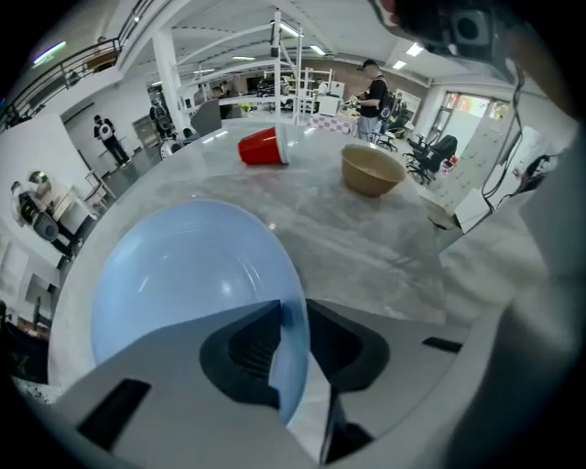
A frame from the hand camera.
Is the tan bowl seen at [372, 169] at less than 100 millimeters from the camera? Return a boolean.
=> False
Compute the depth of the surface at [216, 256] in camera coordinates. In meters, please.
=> 0.138 meters.
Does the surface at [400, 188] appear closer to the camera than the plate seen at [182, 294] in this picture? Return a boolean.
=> False
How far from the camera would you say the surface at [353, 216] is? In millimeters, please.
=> 184 millimeters.
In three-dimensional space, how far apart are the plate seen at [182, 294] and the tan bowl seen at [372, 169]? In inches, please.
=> 13.8 inches.
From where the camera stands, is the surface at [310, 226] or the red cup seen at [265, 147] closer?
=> The surface at [310, 226].
